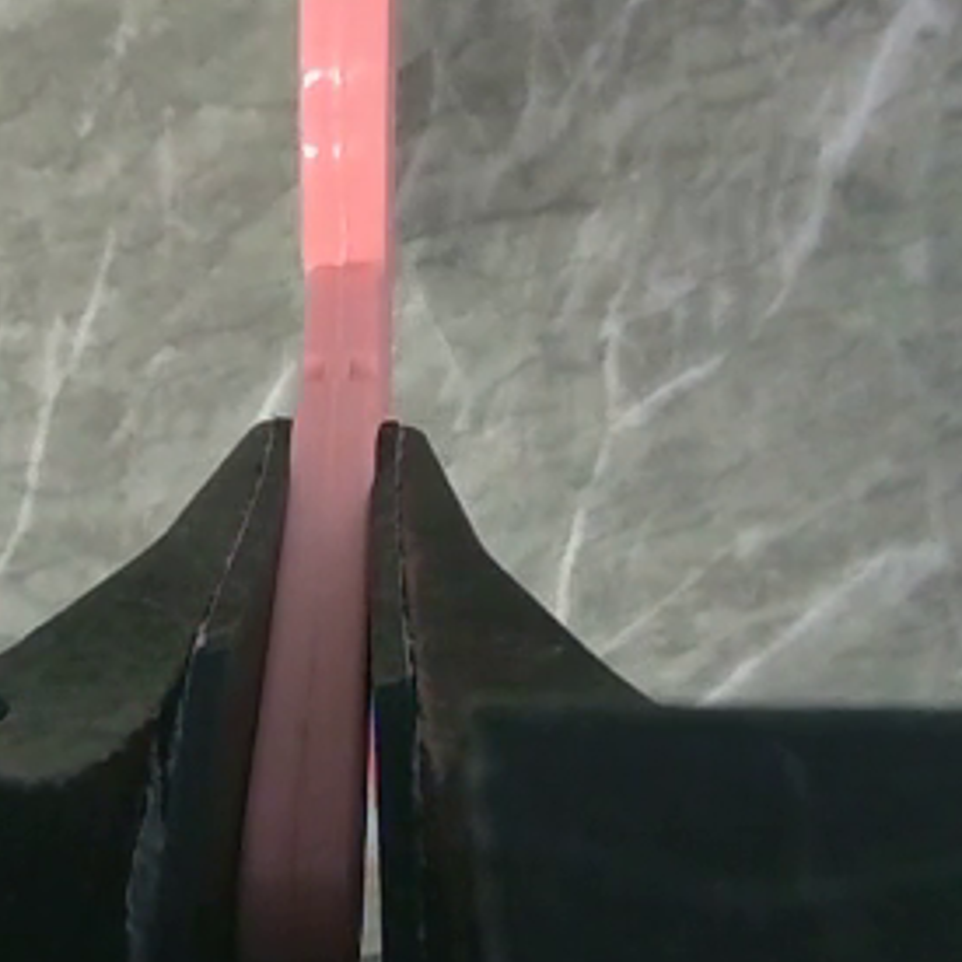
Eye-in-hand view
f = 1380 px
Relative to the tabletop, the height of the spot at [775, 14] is 0.0 in.
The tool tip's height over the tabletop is 5.8 in.
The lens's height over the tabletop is 11.2 in.
